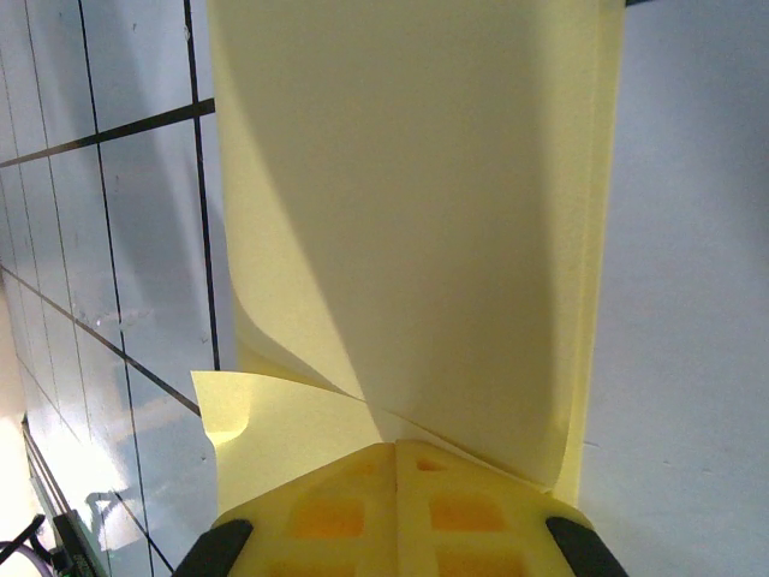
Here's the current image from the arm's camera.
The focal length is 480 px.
### Find the gripper displacement, left-right and up-down in the camera view, that aligns it with the sheet at (421,216).
[A] right 0 centimeters and down 5 centimeters [B] right 0 centimeters and up 5 centimeters
B

### How far into the scene is the sheet at (421,216), counting from the camera?
[A] 8 centimeters [B] 6 centimeters
A

